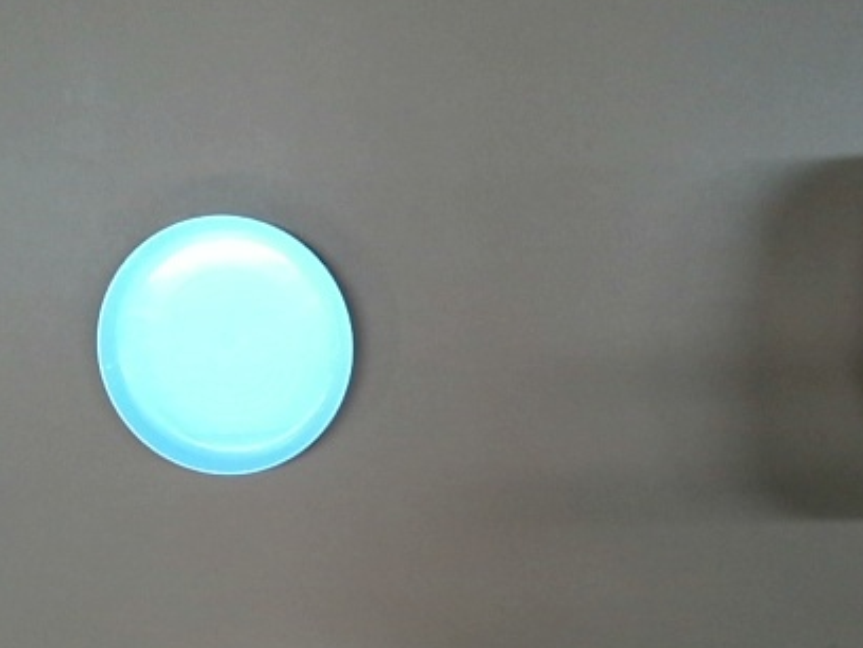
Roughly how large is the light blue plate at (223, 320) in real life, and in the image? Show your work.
Actual size ≈ 18.3 cm
Edge pixels: (225, 217), (225, 473)
Size in pixels = 473 − 217 = 256 px
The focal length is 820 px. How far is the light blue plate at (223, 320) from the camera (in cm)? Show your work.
Distance = focal length × actual size ÷ size in pixels = 820 × 18.3 ÷ 256 = 58.6 cm
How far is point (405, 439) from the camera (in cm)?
60.8
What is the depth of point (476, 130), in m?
0.565
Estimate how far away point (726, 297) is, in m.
0.577
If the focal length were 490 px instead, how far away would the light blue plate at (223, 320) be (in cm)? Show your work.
Distance = focal length × actual size ÷ size in pixels = 490 × 18.3 ÷ 256 = 35.0 cm
